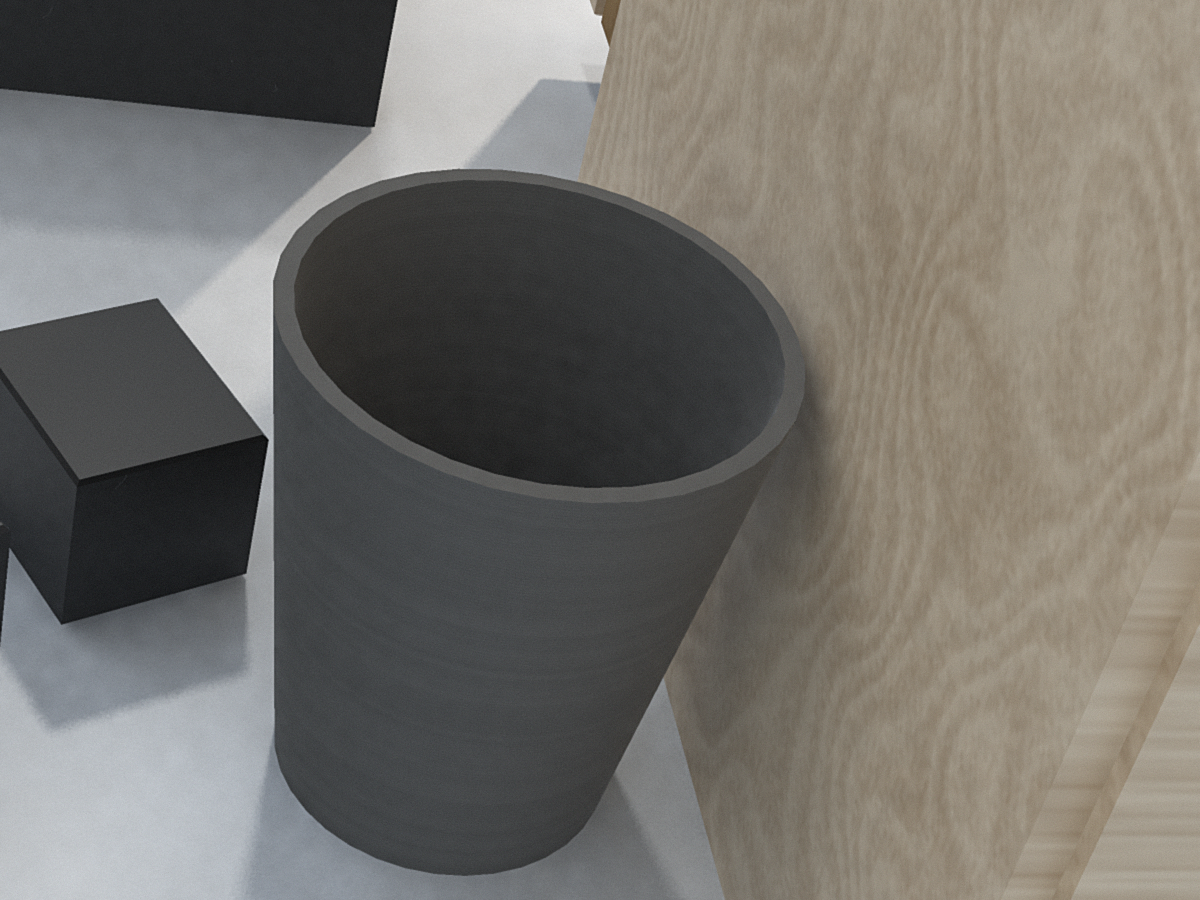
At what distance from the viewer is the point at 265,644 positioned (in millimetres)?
453

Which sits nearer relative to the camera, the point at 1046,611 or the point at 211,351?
the point at 1046,611

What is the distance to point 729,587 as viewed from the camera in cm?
43.4

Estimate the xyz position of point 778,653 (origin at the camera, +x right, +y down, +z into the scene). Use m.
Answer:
(0.027, 0.031, 0.411)

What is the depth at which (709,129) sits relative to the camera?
17.89 inches

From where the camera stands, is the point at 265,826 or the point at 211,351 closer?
the point at 265,826

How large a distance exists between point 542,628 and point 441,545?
0.068 ft

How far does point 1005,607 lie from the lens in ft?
1.089

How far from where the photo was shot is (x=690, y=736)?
1.479 ft

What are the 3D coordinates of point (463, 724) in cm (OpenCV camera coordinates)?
(-2.0, 4.0, 39.5)

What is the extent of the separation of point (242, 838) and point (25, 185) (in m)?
0.173

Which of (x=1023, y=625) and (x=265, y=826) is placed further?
(x=265, y=826)

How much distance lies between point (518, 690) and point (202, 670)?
0.254 ft

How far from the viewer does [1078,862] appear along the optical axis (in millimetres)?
325

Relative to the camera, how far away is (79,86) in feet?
1.850

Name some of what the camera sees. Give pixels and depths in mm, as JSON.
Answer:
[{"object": "cup", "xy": [471, 583], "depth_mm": 373}]

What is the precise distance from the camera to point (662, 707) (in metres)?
0.461

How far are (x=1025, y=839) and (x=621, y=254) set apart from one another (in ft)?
0.433
